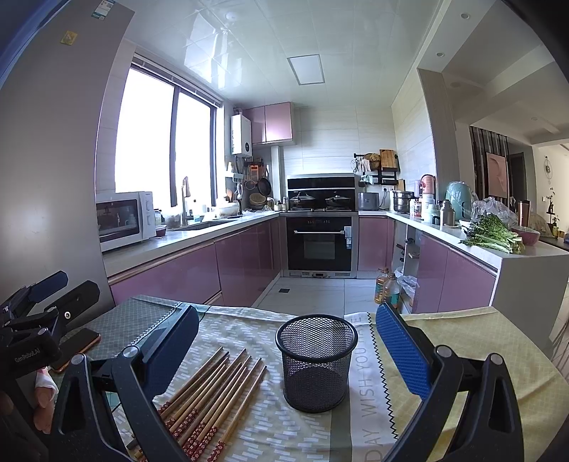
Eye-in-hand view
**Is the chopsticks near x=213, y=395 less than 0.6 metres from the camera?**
yes

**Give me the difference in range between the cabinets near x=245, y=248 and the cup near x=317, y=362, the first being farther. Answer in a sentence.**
Depth difference is 1.51 metres.

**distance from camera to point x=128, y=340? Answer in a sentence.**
That's 0.32 metres.

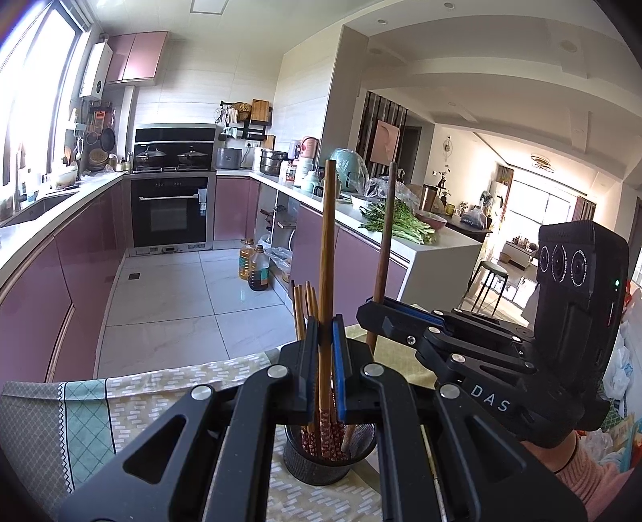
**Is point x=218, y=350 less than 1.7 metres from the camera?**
yes

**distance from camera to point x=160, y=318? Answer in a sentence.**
That's 1.30 metres.

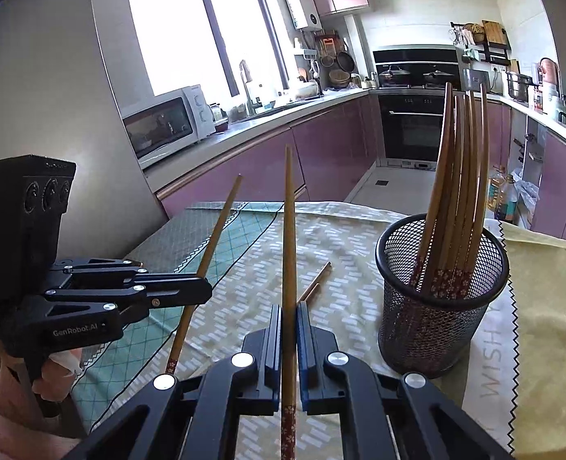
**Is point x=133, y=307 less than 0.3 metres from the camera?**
yes

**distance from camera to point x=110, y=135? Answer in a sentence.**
That's 0.43 metres.

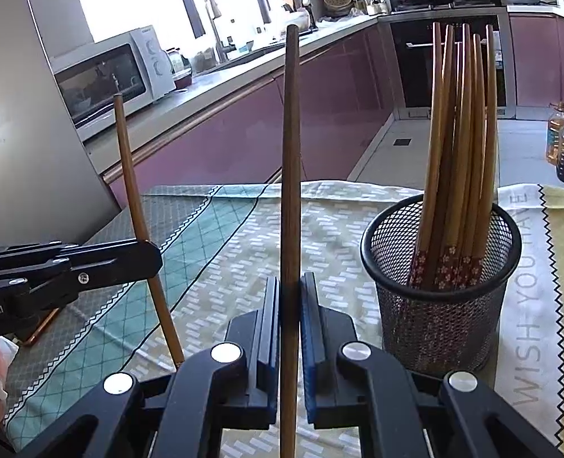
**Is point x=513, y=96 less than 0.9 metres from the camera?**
no

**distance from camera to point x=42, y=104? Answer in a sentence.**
That's 0.45 metres.

